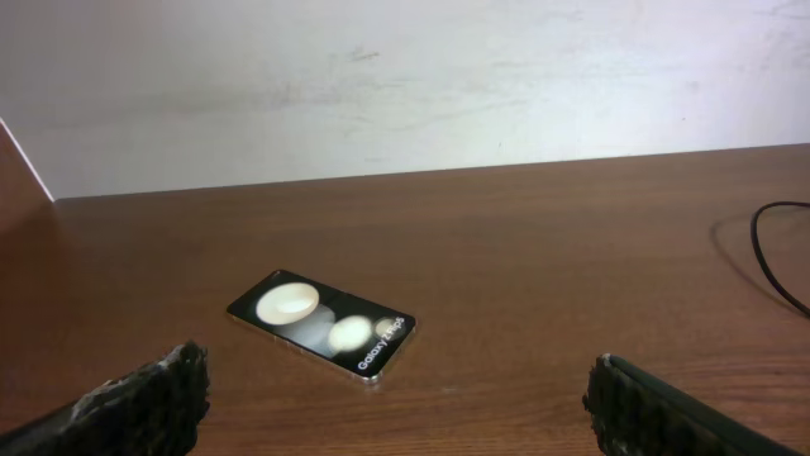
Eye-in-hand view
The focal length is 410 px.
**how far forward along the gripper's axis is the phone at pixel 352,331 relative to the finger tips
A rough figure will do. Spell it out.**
Twenty centimetres.

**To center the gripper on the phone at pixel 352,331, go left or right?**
Left.

